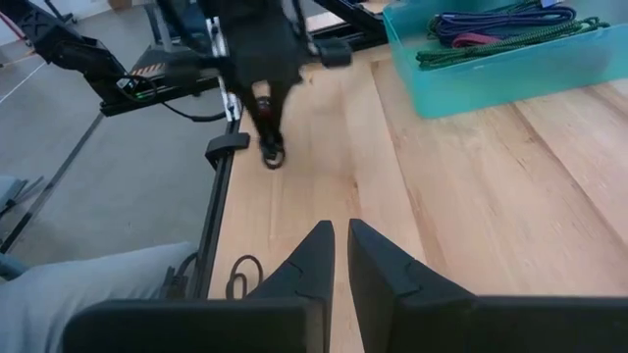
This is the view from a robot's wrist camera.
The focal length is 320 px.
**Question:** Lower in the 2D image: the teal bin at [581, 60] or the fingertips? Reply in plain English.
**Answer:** In the 2D image, the fingertips appear lower than the teal bin at [581, 60].

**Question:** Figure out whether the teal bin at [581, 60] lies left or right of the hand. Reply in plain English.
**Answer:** To line up with the teal bin, the gripper must shift right.

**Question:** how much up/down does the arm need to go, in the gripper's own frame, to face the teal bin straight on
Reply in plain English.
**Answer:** The up/down offset of the teal bin from the tool axis, in the tool frame, is 5.6 centimeters up.

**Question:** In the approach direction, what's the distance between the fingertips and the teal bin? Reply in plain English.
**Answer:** The gripper's remaining advance to be level with the teal bin is 23.9 centimeters.

